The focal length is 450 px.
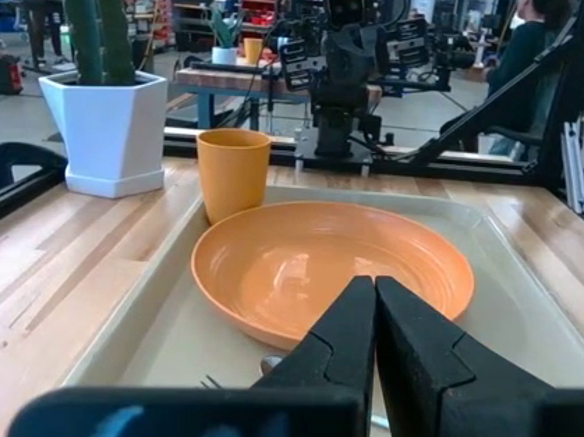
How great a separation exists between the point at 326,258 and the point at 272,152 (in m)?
0.340

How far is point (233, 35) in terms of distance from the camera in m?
1.940

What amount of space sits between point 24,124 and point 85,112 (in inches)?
155.40

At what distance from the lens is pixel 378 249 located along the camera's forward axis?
46.5cm

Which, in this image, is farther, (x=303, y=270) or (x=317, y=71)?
(x=317, y=71)

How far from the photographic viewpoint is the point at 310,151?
0.742 metres

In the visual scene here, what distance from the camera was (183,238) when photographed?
1.528 feet

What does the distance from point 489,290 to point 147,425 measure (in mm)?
446

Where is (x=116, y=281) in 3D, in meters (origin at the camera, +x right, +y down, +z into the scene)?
(-0.158, 0.057, 0.425)

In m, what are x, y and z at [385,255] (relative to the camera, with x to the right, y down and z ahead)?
(0.097, 0.038, 0.458)

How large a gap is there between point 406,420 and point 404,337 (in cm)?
1.5

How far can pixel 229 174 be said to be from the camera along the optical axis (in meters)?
0.475

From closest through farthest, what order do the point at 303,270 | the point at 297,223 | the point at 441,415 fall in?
the point at 441,415 < the point at 303,270 < the point at 297,223

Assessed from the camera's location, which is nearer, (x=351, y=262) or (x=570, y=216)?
(x=351, y=262)

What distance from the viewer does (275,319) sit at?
370 millimetres

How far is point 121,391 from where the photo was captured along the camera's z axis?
0.036m

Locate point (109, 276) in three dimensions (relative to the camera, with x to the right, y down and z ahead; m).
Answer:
(-0.167, 0.054, 0.434)

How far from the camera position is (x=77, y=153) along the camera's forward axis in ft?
1.896

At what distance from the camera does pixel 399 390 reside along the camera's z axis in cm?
8.0

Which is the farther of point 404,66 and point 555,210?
point 555,210

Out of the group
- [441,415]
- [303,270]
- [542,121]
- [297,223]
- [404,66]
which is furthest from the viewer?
[542,121]

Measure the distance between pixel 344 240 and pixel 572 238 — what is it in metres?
0.315

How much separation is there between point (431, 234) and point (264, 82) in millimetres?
1336
